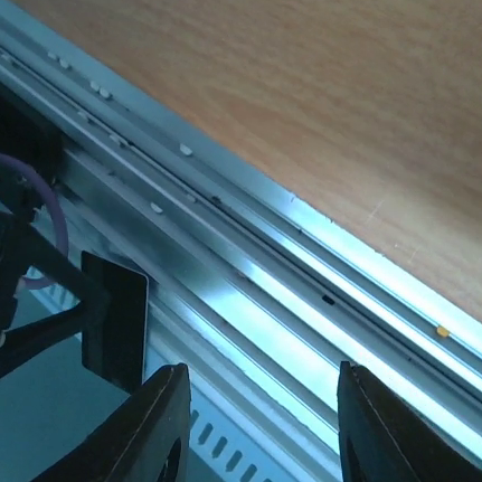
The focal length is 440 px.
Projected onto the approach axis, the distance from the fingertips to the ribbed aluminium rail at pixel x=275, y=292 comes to 0.110 m.
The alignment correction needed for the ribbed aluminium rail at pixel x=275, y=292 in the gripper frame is 0.006 m to the right and 0.048 m down.
